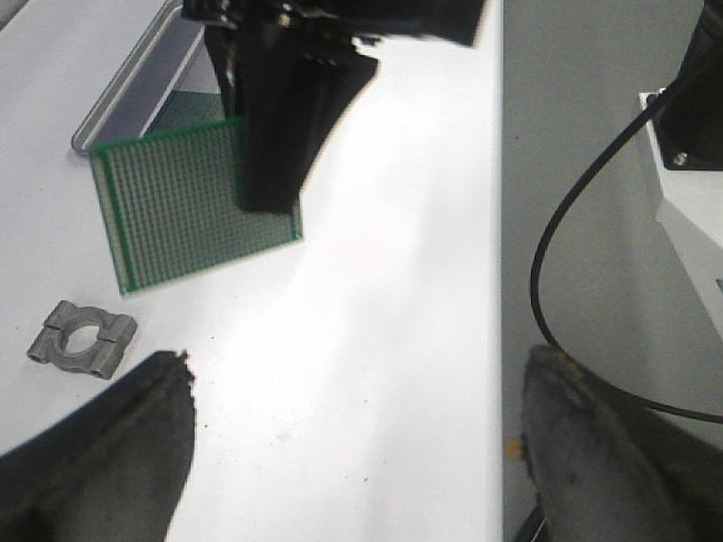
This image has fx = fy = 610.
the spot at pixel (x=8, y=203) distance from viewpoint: 45 centimetres
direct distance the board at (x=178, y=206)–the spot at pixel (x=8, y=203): 28 centimetres
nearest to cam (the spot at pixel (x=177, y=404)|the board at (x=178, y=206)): the spot at pixel (x=177, y=404)
